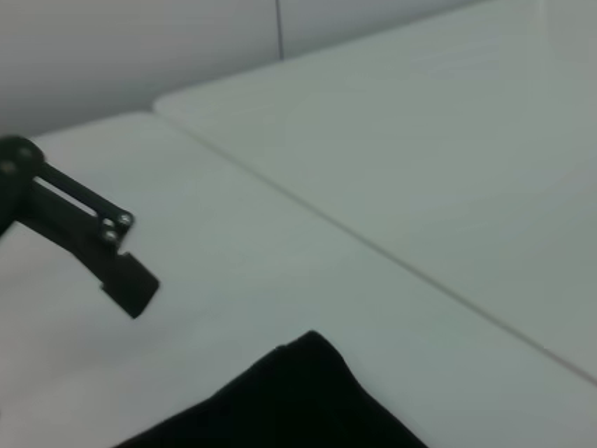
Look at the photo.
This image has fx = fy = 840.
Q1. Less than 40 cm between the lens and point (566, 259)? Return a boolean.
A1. false

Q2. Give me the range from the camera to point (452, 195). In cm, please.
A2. About 64.1 cm.

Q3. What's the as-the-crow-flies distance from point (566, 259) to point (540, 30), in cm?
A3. That's roughly 49.5 cm.

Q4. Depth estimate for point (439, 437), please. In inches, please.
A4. Point (439, 437) sits about 16.5 in away.

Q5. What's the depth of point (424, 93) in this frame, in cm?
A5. About 82.8 cm from the camera.

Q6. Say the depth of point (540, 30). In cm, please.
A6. It's roughly 97.0 cm from the lens.

